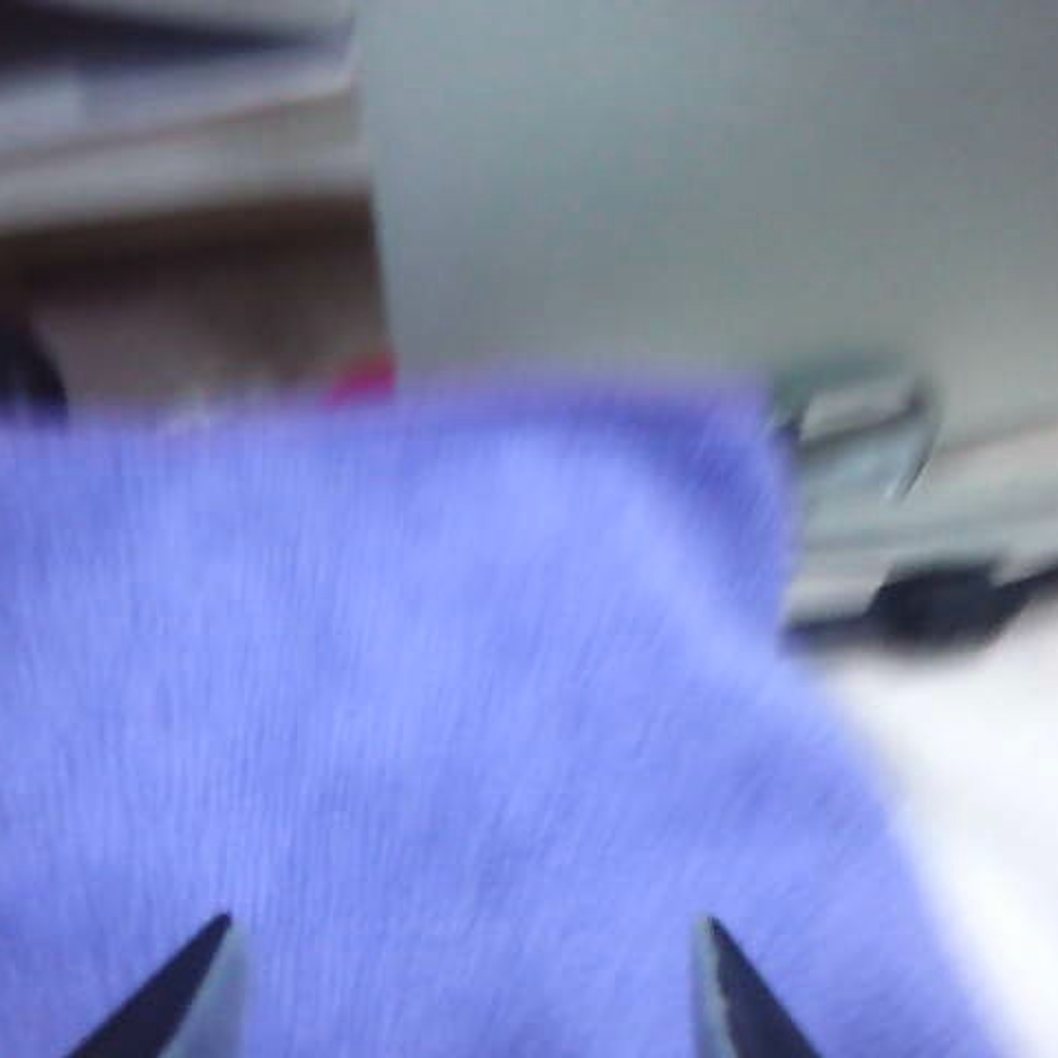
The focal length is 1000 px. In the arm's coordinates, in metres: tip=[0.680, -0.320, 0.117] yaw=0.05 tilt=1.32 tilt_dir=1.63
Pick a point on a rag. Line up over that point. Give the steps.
Rag: pixel (347, 706)
Spot straight below the gripper: (480, 1040)
Offset right in the image ≈ -0.019 m
Offset up in the image ≈ 0.036 m
Image right, in the arm's axes = (cos(yaw), sin(yaw)) = (cos(0.05), sin(0.05)) = (0.999, 0.050)
Image up, in the arm's axes = (-sin(yaw), cos(yaw)) = (-0.050, 0.999)
Move = offset right * image right + offset up * image up = -0.019 * (0.999, 0.050) + 0.036 * (-0.050, 0.999) = (-0.021, 0.035) m
Target = tip + move = (0.680, -0.320) + (-0.021, 0.035) = (0.659, -0.285) m
Length of the move = sqrt((-0.021)^2 + 0.035^2) = 0.041 m
Already lined up (within 0.02 m)? 0.041 >= 0.02, so no
